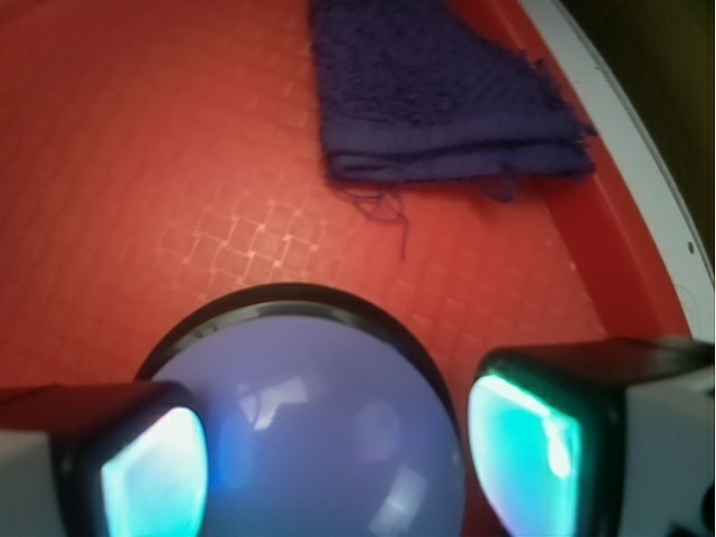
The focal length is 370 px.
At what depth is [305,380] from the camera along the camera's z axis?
7.3 centimetres

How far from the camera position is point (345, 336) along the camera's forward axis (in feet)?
0.249

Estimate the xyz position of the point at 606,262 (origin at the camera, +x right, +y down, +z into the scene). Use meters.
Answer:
(0.080, -0.003, 0.107)

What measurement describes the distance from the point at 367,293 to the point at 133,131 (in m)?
0.084

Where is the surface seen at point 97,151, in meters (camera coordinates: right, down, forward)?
(-0.071, -0.036, 0.103)

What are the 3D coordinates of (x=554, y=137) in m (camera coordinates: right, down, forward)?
(0.056, -0.036, 0.094)

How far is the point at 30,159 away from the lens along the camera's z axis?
101 mm

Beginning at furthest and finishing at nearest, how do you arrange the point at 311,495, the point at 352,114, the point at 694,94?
the point at 694,94
the point at 352,114
the point at 311,495

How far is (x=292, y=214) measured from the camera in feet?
0.353

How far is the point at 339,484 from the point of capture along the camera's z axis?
0.071m

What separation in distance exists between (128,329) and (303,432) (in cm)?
6.0

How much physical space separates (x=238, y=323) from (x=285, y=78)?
0.080 m

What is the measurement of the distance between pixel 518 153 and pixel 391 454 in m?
0.082

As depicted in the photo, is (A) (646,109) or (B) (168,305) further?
(A) (646,109)

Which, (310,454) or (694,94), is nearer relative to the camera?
(310,454)

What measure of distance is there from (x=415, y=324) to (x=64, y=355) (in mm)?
99

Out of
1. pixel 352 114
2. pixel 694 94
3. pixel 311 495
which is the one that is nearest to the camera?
pixel 311 495

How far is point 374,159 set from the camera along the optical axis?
0.100m

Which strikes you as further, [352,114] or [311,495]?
[352,114]

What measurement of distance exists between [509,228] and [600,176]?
0.094ft

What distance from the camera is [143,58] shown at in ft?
0.354

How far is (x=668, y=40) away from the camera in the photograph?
0.389 ft

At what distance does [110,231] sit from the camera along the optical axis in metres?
0.101
